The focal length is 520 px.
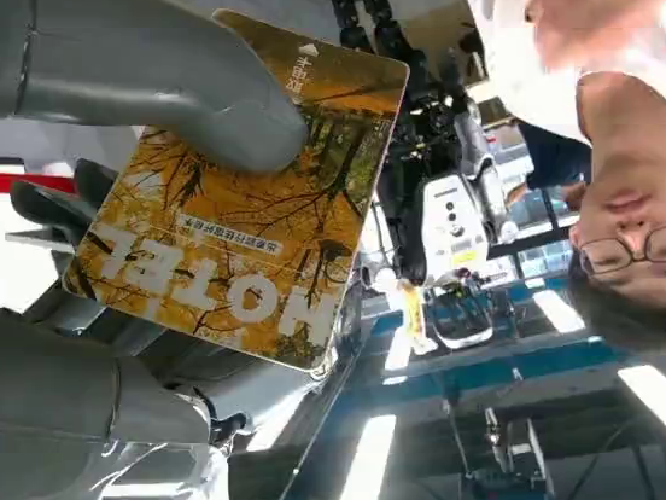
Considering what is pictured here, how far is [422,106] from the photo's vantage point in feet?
6.832

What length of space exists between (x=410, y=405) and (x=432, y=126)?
304.7cm

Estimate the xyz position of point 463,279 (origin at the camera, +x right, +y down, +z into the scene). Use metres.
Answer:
(0.500, 0.114, 2.072)

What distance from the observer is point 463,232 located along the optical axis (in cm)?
197.6

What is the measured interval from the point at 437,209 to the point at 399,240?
18.4 centimetres

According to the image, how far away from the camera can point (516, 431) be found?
2.102 metres

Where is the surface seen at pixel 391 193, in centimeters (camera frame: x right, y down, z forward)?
(22.0, -21.6, 203.7)

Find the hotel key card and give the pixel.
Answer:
[244, 192]

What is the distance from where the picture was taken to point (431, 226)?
76.69 inches

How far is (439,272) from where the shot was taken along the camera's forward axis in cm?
196.3

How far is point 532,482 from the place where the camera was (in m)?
2.067

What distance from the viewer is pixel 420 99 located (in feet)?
6.839

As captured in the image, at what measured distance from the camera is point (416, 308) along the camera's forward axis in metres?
2.084
